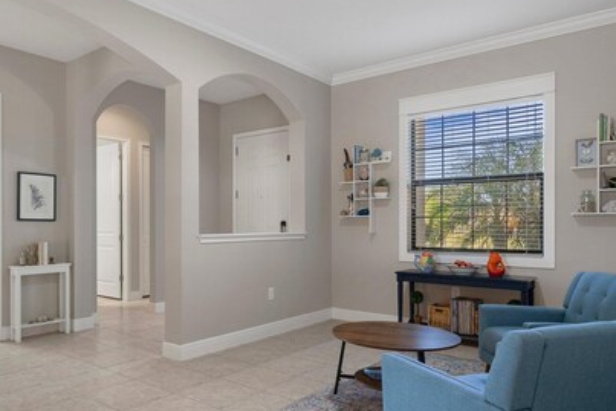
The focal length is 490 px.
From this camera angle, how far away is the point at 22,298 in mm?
4527

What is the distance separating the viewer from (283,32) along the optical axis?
4.56 meters

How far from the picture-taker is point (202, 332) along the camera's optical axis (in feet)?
13.5

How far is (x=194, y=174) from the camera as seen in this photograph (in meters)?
4.12

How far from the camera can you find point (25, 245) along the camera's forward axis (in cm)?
460

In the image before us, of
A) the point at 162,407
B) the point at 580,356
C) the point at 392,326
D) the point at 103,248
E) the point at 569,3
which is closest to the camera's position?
the point at 580,356

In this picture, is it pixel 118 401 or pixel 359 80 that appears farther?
pixel 359 80

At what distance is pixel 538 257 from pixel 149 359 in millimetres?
3541

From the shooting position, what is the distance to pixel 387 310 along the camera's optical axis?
5.39 metres

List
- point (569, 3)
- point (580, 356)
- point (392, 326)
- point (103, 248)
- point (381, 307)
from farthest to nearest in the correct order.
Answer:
point (103, 248) → point (381, 307) → point (569, 3) → point (392, 326) → point (580, 356)

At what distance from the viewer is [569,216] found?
4.53m

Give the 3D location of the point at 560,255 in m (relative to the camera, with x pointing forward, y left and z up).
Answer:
(4.56, -2.15, -0.45)

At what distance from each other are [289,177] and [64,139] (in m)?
2.70

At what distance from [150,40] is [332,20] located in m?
1.57

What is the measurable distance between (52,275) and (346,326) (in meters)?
3.27

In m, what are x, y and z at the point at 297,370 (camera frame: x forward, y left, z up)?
(3.75, 0.09, -1.28)

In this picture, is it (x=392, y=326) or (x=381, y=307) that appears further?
(x=381, y=307)

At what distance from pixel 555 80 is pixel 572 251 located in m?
1.49

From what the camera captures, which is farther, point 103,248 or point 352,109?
point 103,248

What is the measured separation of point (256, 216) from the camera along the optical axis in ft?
21.7

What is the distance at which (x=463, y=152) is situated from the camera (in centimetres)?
515

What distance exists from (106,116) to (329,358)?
181 inches

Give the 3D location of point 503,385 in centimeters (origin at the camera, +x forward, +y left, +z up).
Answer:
(167, -63, -59)
